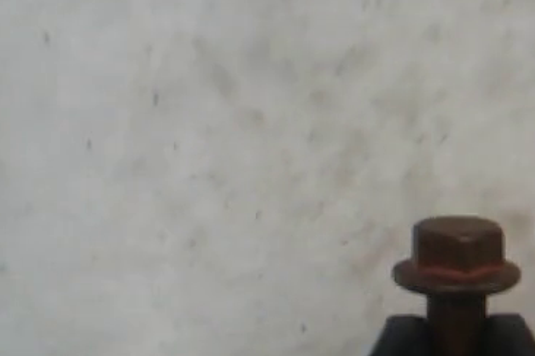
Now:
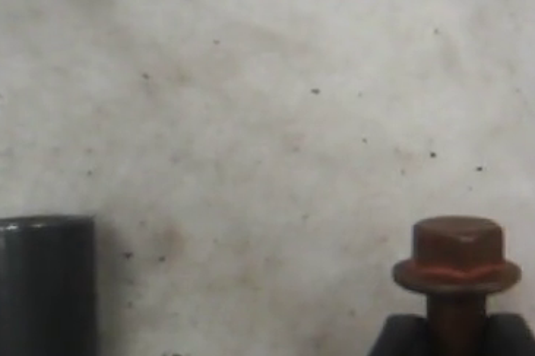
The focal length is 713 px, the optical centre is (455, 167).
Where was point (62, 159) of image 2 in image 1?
hidden
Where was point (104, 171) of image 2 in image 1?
hidden
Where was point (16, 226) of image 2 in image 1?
out of view
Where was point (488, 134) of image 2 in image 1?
out of view
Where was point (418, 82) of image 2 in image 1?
out of view
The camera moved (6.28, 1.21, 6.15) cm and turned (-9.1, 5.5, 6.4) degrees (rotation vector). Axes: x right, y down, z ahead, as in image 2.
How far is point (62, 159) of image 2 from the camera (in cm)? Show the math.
Match in image 1: hidden, so can't triangulate
Estimated depth ≈ 12.2 cm
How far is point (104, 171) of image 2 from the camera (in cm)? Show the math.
Match in image 1: hidden, so can't triangulate
Estimated depth ≈ 12.4 cm
